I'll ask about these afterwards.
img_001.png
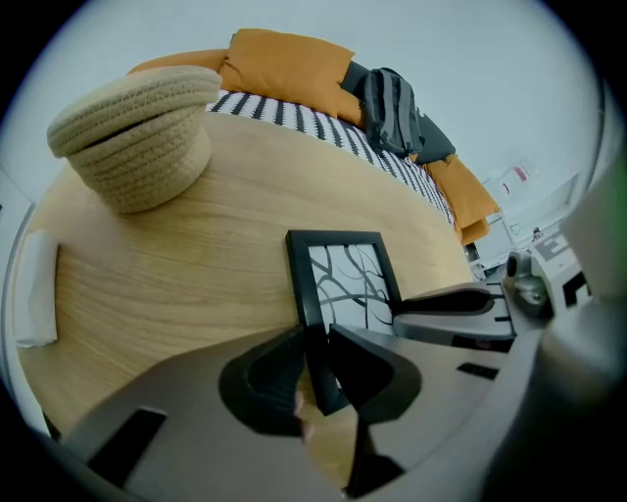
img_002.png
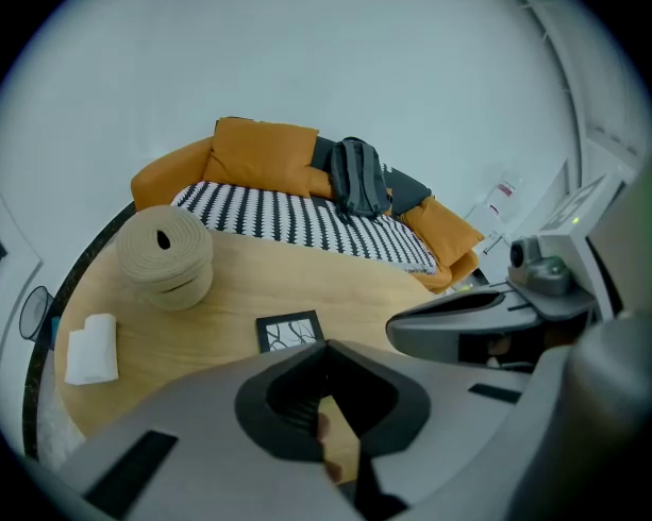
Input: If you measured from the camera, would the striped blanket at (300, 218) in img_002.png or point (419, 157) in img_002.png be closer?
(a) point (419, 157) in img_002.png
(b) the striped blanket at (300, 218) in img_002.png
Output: b
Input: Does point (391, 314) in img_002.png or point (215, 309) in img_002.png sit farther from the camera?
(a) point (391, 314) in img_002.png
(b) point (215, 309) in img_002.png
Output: a
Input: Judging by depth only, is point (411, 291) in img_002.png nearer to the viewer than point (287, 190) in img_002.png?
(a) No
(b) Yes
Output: b
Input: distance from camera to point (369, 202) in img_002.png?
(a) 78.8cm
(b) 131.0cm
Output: a
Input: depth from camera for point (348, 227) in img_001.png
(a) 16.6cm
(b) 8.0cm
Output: a
